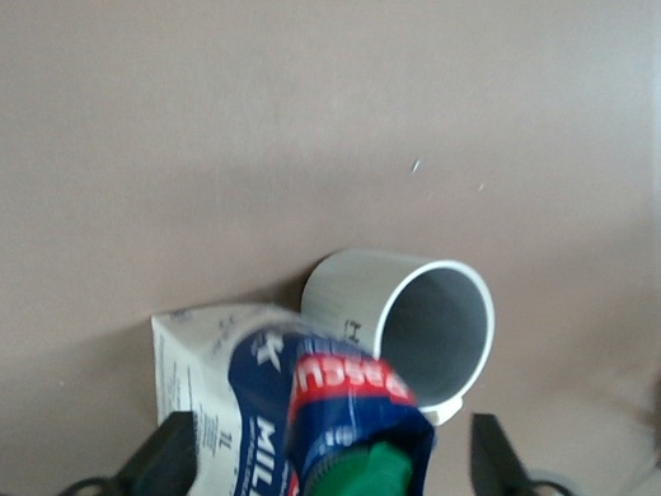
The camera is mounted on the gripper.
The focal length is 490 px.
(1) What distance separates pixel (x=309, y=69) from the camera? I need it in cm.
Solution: It's about 31.4 centimetres away.
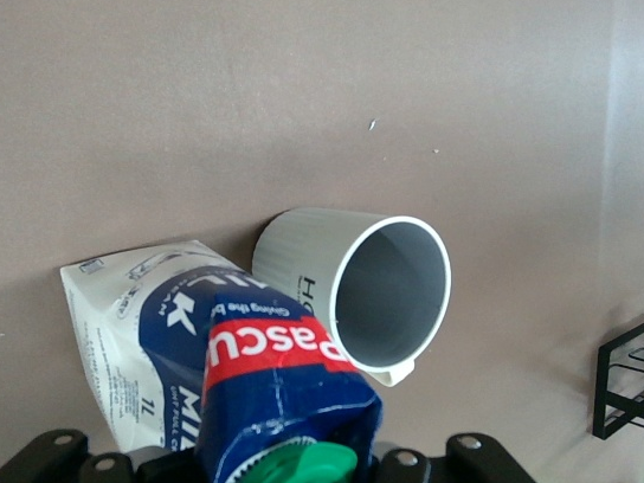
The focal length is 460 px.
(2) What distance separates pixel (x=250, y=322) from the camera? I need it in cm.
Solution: It's about 12.9 centimetres away.
